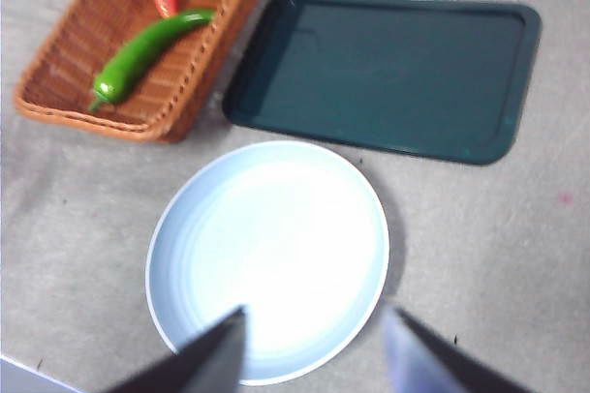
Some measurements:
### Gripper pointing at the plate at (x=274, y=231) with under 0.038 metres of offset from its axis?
nope

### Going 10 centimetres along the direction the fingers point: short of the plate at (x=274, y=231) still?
yep

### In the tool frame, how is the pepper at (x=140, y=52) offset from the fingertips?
left 0.181 metres; up 0.080 metres; forward 0.383 metres

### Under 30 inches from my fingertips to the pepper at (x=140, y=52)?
yep

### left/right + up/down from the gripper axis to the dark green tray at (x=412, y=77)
right 0.084 metres; up 0.058 metres

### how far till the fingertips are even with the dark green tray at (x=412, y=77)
0.308 metres

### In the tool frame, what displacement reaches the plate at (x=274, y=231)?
left 0.037 metres; down 0.064 metres; forward 0.245 metres

